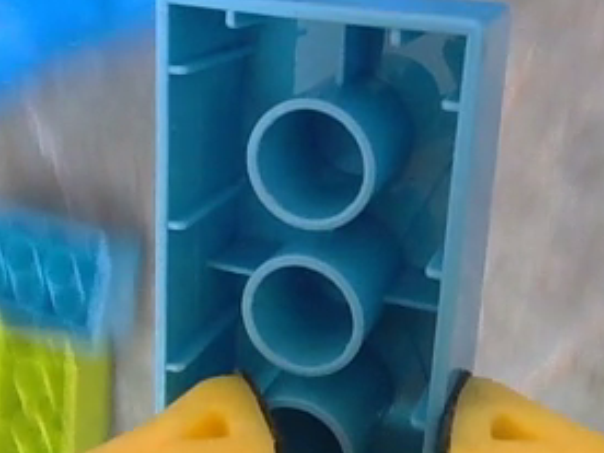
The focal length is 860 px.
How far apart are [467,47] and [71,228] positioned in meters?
0.24

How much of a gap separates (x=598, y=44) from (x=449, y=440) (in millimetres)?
177

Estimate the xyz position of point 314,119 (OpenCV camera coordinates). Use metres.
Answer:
(0.001, -0.011, 0.089)

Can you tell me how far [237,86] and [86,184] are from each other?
220 mm

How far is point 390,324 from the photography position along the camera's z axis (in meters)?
0.09

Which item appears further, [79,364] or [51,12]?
[79,364]

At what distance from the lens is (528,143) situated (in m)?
0.24

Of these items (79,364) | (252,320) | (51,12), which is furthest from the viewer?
(79,364)

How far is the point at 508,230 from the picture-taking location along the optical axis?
9.52 inches

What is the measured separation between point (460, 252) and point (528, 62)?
6.82 inches

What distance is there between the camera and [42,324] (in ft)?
0.94

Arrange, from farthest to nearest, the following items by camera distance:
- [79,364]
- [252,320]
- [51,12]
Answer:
[79,364] → [51,12] → [252,320]

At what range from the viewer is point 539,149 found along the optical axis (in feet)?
0.78

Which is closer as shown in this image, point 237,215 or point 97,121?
point 237,215

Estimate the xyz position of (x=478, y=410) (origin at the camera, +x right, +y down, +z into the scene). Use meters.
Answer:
(0.017, 0.018, 0.085)

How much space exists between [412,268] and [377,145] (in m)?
0.02

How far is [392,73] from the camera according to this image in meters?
0.09

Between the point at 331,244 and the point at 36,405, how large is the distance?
0.23 metres

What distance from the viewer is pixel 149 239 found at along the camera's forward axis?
0.956 feet

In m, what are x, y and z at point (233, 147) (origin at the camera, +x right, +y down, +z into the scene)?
(-0.007, -0.009, 0.095)

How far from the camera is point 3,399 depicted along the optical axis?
0.29m

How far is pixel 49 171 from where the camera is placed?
12.12 inches

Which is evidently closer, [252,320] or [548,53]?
[252,320]
